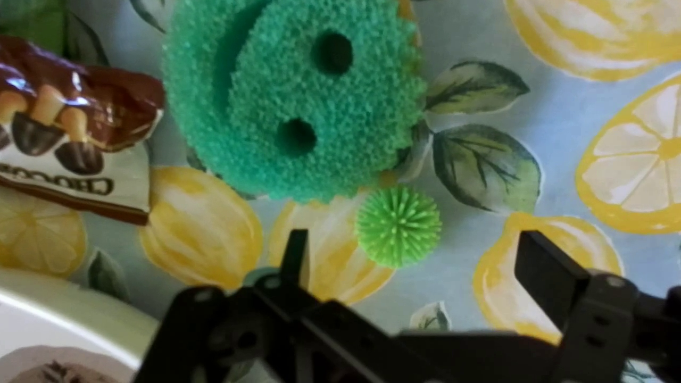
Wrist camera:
Width across the small bright green spiky ball, please.
A: 38mm B: 72mm
Answer: A
How far is it from the chocolate snack bag at (74, 133) over to the small bright green spiky ball at (398, 227)?
A: 151mm B: 249mm C: 92mm D: 411mm
Answer: A
What's the depth of the green sponge in this frame?
A: 142mm B: 30mm C: 13mm D: 65mm
Answer: A
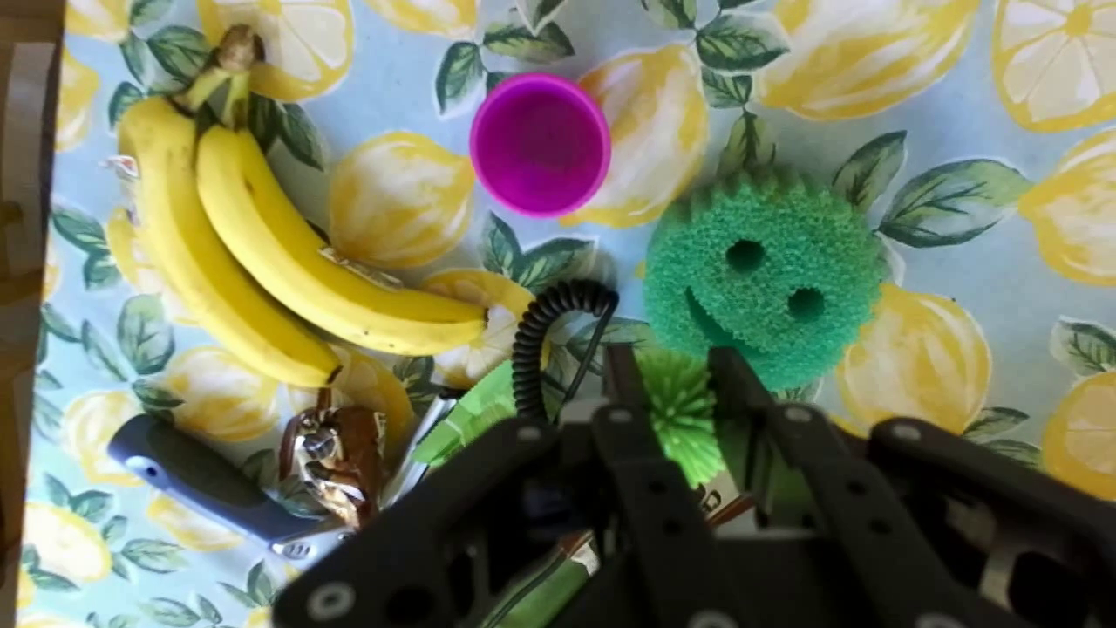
Width across the purple cup, please.
A: 129mm B: 60mm
Answer: B
How far is it from the round green smiley sponge at (767, 270) over to the purple cup at (540, 145)?
A: 18mm B: 61mm C: 33mm D: 114mm
Answer: D
What's the depth of the round green smiley sponge in this frame?
A: 265mm B: 406mm
Answer: A
